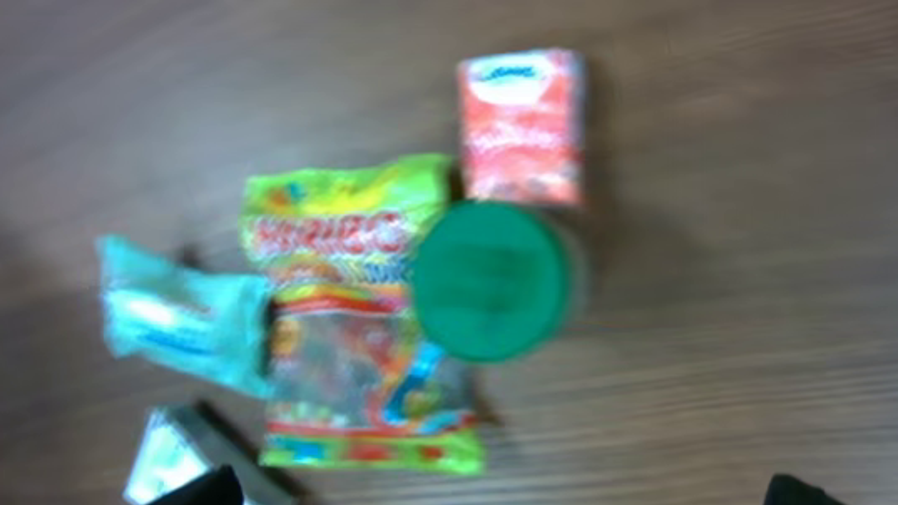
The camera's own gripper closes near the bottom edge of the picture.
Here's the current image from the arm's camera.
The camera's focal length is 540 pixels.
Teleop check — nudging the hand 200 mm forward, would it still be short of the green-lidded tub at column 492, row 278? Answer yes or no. no
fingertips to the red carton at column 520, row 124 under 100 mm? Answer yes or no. no
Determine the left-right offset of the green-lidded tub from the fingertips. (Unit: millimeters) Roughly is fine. For the green-lidded tub: 4 mm left.
